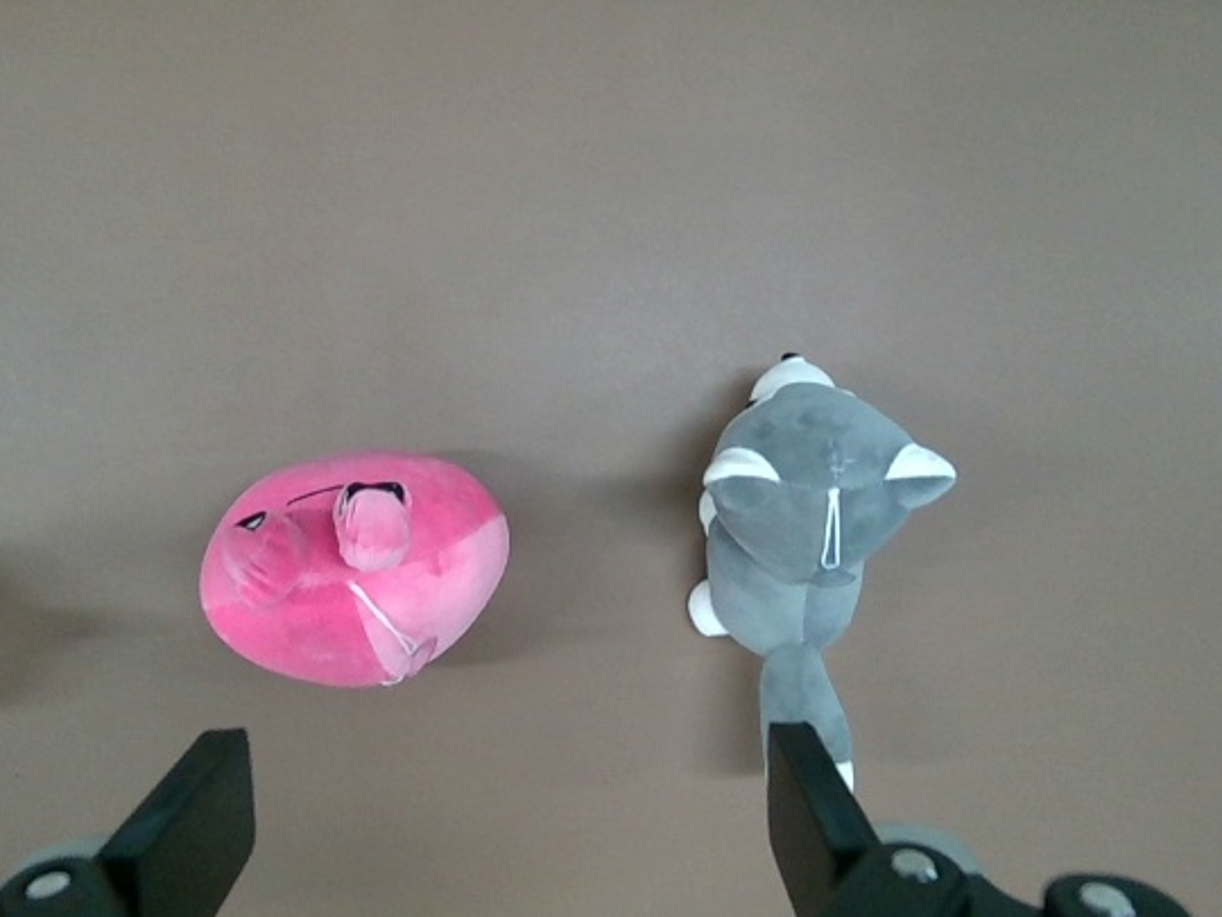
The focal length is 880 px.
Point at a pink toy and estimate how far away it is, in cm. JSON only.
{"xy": [349, 567], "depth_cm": 47.8}
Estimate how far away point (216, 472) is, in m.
0.627
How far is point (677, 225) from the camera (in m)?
0.628
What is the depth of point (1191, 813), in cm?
63.7
